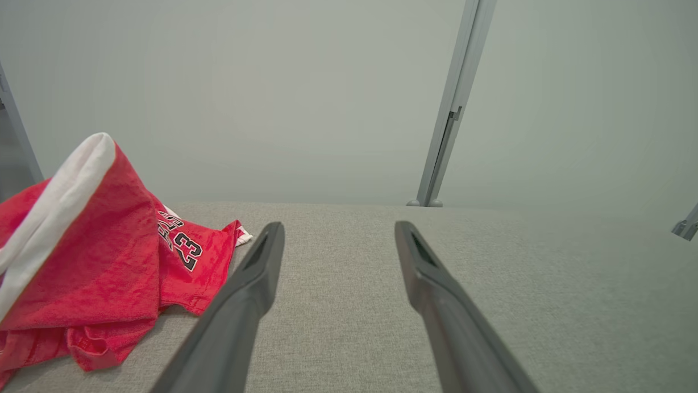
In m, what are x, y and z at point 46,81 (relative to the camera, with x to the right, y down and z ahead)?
(-0.646, -0.249, 0.564)

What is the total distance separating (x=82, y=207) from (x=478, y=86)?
768mm

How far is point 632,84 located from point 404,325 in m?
0.949

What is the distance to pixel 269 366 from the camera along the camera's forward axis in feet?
0.673

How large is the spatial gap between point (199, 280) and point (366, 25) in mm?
591

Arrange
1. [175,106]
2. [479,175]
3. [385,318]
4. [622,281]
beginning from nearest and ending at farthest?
[385,318] < [622,281] < [175,106] < [479,175]

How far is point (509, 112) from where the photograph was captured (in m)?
0.734

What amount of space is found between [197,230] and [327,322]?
18.1cm

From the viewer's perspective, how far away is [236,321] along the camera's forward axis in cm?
6.7

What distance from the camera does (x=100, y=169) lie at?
0.182 metres

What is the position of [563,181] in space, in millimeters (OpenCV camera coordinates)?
(659, -45, 849)

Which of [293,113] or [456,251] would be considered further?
[293,113]

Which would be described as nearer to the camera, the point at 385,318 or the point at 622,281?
the point at 385,318

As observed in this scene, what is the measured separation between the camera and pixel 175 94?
61.6 cm

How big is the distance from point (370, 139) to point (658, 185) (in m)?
1.005

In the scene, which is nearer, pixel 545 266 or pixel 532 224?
pixel 545 266

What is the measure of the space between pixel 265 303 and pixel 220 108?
663 millimetres

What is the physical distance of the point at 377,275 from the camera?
1.003ft

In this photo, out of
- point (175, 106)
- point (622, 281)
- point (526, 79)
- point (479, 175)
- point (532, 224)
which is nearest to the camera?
point (622, 281)

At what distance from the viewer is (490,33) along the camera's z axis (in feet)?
2.114

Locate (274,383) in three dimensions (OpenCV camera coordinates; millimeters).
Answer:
(-54, 137, 195)

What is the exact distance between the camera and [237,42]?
58.9 cm

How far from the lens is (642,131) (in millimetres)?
796
